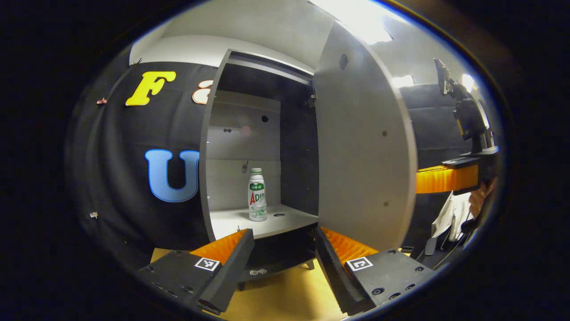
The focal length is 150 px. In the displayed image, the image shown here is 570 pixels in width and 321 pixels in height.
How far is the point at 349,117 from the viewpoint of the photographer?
332mm

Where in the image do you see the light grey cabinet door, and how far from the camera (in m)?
(365, 147), 0.293 m

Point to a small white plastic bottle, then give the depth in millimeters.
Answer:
(257,195), 455 millimeters

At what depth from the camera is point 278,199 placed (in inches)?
28.45

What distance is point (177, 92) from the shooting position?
1.871 ft

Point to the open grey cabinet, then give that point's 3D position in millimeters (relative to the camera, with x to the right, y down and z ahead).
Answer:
(213,147), at (-305, -72, 561)

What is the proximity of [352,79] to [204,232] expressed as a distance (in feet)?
3.44

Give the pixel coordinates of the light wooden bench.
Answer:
(285, 298)

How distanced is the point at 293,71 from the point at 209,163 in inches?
21.72

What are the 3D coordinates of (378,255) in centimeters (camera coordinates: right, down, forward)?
(6.6, 7.3, 6.2)

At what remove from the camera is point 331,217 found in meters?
0.39

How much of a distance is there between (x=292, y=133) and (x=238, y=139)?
0.25 metres

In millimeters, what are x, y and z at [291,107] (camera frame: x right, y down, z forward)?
(31, -293, 625)

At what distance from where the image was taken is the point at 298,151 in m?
0.58

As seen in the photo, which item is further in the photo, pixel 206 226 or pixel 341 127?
pixel 341 127

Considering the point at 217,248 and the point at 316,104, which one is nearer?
the point at 217,248

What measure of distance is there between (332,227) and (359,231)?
0.347 feet

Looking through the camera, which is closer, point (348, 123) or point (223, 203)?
point (348, 123)

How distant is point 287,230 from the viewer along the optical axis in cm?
40.4

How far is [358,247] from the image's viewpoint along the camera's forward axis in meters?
0.09

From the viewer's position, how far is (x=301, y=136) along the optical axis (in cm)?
55.7
